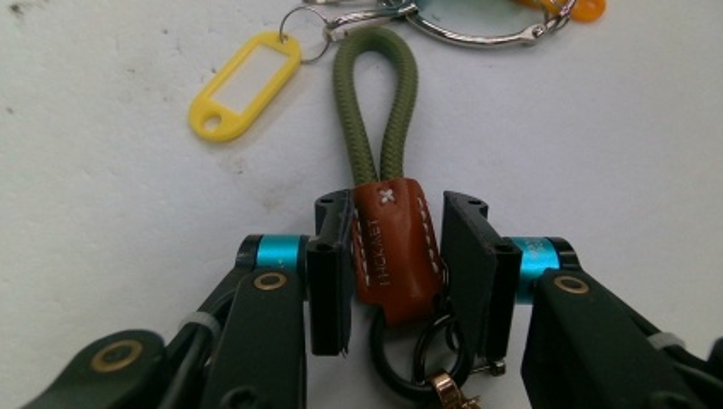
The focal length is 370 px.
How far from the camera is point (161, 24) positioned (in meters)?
0.14

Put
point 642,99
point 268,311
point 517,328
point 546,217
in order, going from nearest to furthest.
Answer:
point 268,311
point 517,328
point 546,217
point 642,99

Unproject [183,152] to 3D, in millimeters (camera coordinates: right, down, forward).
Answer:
(-58, -17, 120)

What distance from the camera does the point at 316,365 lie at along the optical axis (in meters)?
0.10

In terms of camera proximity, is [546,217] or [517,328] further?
[546,217]

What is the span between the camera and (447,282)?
9.3 centimetres

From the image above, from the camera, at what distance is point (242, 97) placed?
0.413ft

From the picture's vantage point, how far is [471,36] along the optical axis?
5.67 inches

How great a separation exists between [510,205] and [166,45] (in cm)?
13.5

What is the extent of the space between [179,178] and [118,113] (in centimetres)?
3.3

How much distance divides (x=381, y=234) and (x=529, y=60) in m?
0.10

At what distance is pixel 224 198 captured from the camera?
0.380ft

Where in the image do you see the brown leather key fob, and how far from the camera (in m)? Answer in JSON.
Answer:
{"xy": [393, 247], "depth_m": 0.102}

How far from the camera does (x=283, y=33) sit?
0.14m

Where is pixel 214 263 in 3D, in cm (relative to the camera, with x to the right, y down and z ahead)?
(-4.3, 1.7, 10.9)

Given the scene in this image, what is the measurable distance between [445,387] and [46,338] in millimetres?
107

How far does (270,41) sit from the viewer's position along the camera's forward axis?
0.439 feet

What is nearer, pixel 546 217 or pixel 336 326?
pixel 336 326
